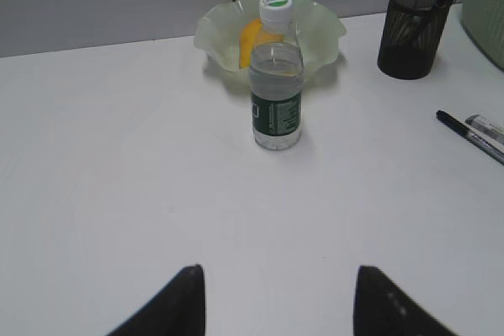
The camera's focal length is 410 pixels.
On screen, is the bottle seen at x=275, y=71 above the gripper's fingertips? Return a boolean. true
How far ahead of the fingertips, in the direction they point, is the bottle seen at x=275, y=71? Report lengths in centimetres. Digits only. 33.7
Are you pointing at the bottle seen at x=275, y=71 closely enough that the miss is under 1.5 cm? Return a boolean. false
